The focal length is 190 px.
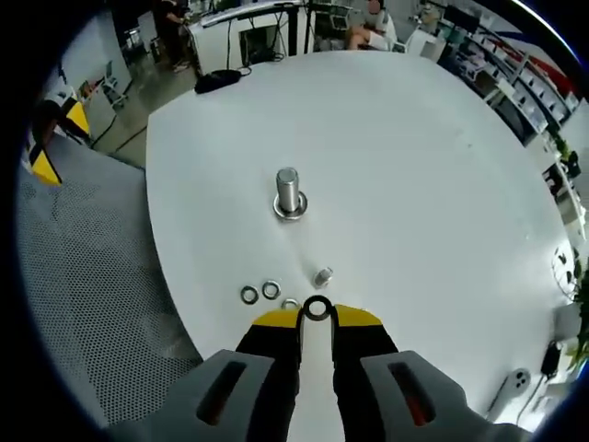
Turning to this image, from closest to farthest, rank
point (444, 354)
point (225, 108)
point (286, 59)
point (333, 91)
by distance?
point (444, 354), point (225, 108), point (333, 91), point (286, 59)

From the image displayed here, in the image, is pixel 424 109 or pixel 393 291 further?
pixel 424 109

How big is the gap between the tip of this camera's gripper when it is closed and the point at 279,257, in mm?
85

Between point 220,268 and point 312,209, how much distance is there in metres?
0.122

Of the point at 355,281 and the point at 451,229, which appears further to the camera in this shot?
the point at 451,229

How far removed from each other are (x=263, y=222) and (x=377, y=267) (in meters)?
0.135

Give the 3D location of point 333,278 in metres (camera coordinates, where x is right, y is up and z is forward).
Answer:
(0.025, -0.059, 0.194)

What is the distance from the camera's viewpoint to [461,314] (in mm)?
177

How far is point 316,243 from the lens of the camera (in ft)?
0.679

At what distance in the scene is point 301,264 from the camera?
0.197 metres

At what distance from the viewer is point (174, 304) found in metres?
0.170

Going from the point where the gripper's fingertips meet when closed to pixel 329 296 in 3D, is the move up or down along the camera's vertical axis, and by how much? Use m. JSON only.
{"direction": "down", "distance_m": 0.021}

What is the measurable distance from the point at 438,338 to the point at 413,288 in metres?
0.080

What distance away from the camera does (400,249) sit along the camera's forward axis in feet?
0.685

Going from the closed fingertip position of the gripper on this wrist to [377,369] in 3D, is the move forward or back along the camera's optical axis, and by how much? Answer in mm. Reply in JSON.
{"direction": "back", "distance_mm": 77}

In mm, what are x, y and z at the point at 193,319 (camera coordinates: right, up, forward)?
(-126, -108, 165)

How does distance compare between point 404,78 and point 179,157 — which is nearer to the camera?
point 179,157

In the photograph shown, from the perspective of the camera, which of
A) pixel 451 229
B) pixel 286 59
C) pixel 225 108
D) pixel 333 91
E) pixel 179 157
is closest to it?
pixel 451 229

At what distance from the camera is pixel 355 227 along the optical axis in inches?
8.49

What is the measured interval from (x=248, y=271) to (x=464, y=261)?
281 millimetres

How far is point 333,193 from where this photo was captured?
9.10 inches

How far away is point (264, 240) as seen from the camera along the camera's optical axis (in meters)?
0.205

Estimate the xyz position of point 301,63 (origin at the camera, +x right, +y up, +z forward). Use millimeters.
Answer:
(-20, 409, 382)

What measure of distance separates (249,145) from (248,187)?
74mm

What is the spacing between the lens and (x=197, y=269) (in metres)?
0.188

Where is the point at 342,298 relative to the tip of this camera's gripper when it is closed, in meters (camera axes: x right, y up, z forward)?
(0.023, -0.024, 0.058)

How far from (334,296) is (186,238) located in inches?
7.18
